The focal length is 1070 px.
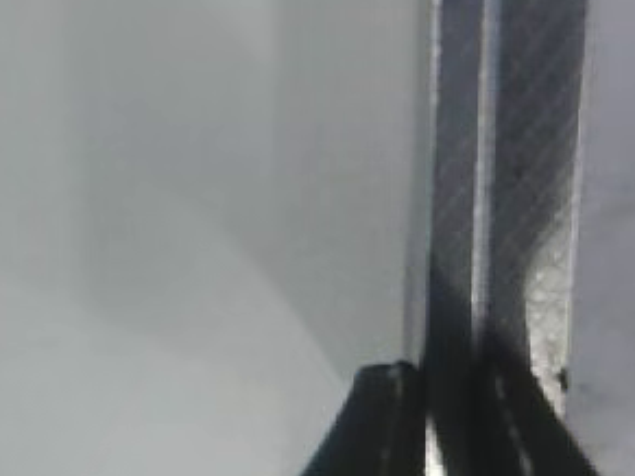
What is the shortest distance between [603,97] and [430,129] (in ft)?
0.059

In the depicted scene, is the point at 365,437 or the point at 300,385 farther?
the point at 300,385

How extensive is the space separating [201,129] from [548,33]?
38 mm

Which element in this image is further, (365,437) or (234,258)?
(234,258)

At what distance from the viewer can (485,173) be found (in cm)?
11.0

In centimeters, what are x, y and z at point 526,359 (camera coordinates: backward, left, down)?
(-11.7, -2.3, 1.3)

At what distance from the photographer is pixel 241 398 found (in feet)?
0.422

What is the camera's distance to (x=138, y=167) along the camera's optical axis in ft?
0.387

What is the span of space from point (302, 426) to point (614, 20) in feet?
0.196

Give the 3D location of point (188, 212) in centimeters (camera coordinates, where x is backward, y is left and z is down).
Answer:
(-12.0, 1.4, -0.3)

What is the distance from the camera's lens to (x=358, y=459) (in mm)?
96

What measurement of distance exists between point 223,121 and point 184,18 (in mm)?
12

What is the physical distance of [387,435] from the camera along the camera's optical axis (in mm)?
99

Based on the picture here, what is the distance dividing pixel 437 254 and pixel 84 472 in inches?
2.01

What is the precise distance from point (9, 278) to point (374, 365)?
4.1cm

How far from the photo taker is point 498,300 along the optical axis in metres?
0.115

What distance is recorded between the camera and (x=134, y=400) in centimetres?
12.9

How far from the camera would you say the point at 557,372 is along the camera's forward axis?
11.8 centimetres

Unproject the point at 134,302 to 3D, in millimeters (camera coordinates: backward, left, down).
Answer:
(-124, 20, 7)

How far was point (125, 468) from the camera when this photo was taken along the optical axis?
0.435 feet

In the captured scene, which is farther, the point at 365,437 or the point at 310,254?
the point at 310,254
